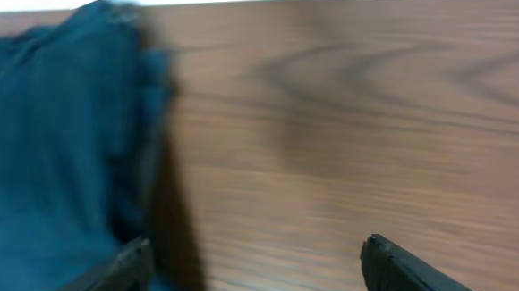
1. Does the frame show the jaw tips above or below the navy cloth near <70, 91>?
The jaw tips appear below the navy cloth near <70, 91> in the frame.
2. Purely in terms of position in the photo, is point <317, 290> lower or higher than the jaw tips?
In the photo, point <317, 290> appears lower than the jaw tips.
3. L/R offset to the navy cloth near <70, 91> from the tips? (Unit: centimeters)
About 17.5 cm to the left.
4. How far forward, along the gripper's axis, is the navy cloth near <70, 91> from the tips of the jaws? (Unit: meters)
That'd be 0.194 m.
